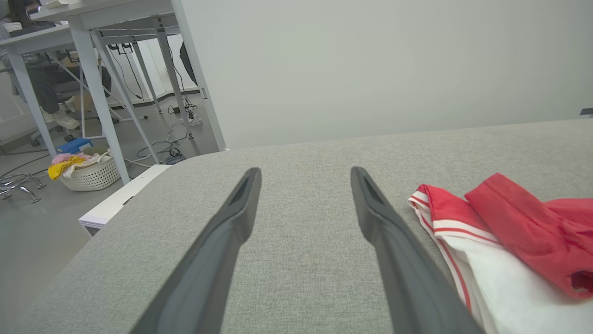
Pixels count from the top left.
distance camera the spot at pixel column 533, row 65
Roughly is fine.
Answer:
About 57cm
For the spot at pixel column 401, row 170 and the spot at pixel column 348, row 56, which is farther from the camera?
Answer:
The spot at pixel column 348, row 56
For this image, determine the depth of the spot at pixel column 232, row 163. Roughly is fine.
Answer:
About 45cm
